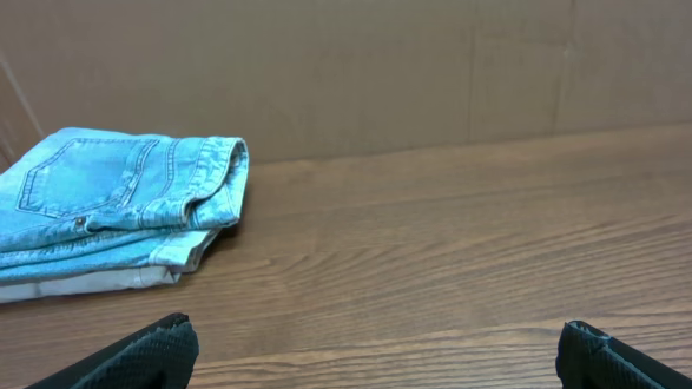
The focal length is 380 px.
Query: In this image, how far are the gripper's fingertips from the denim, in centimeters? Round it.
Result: 40 centimetres
